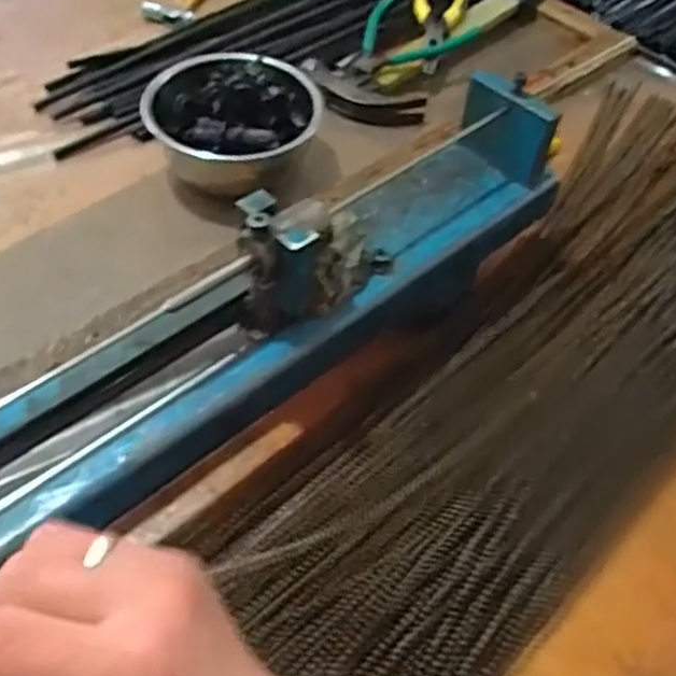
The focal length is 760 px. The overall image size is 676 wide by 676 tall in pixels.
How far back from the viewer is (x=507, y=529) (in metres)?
0.456

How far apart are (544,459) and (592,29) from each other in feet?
2.001

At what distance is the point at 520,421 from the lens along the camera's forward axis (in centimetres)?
51.2

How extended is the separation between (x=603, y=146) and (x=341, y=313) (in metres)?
0.399

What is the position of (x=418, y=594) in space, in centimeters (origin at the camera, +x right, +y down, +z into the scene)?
(4.4, 14.2, 42.7)

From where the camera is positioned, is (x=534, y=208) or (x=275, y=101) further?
(x=275, y=101)

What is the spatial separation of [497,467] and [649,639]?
0.126m

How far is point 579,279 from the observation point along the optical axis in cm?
61.0

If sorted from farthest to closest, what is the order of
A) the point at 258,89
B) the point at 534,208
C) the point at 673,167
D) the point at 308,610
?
1. the point at 673,167
2. the point at 258,89
3. the point at 534,208
4. the point at 308,610

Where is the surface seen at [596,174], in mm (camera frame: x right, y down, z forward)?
(238, -150, 703)

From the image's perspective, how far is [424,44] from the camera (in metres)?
0.774

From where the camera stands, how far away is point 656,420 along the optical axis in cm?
51.9

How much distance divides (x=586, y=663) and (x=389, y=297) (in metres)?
0.238

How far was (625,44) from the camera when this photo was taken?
85.2 centimetres

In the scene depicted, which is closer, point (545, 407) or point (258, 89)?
point (545, 407)

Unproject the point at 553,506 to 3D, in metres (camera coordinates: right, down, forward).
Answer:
(0.131, 0.102, 0.469)

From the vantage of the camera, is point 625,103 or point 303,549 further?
point 625,103

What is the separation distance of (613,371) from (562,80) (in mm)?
377

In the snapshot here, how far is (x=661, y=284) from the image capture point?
23.99 inches

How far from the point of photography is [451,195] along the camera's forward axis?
54.7 centimetres

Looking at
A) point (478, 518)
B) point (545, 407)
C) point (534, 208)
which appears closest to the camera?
point (478, 518)

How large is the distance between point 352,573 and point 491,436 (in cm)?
13.5

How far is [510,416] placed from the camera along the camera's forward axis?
1.686 ft
